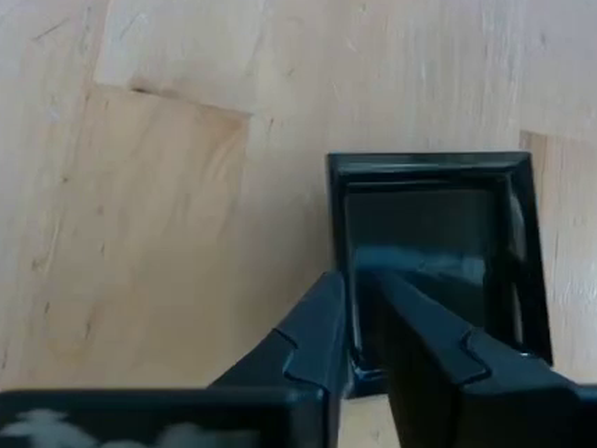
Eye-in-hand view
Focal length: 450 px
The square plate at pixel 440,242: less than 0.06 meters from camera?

no

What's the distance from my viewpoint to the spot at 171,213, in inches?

In camera coordinates, the spot at 171,213 has a depth of 5 inches.

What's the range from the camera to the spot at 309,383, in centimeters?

The spot at 309,383 sits 6 centimeters from the camera.

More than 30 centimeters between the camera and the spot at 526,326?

no

